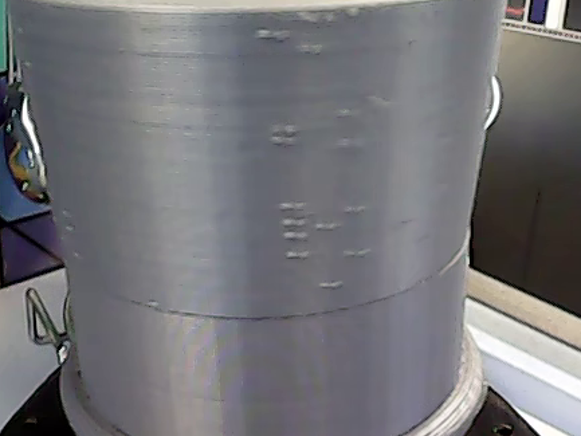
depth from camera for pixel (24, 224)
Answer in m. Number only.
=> 0.300
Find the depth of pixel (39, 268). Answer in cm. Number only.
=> 31.0
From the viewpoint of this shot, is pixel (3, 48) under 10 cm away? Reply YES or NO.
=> NO
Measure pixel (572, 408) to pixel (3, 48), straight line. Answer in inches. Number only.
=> 8.0
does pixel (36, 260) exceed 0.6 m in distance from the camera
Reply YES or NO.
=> NO
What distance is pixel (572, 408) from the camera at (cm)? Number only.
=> 23.9
